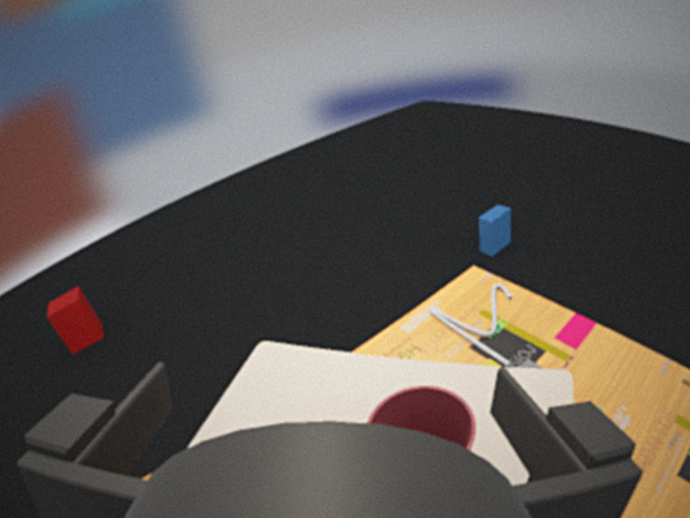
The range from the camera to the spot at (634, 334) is 1.45 metres.
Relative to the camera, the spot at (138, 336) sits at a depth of 2.24 metres.
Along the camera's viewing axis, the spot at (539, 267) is 2.00 metres out.
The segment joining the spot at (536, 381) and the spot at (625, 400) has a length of 0.11 metres.
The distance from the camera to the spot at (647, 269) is 1.76 metres.
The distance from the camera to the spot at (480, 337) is 0.48 metres.
